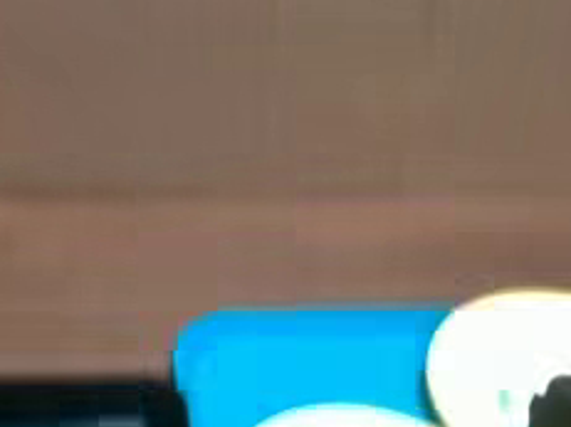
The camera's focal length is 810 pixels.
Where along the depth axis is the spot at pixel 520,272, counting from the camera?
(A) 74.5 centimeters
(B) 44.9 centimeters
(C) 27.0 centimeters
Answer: (A)
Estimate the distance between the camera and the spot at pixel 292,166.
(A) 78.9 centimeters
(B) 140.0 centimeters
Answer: (A)
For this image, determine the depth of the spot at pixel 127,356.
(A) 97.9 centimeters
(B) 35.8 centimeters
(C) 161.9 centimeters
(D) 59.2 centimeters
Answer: (D)
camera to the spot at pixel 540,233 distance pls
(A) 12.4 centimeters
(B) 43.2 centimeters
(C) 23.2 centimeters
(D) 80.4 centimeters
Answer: (D)
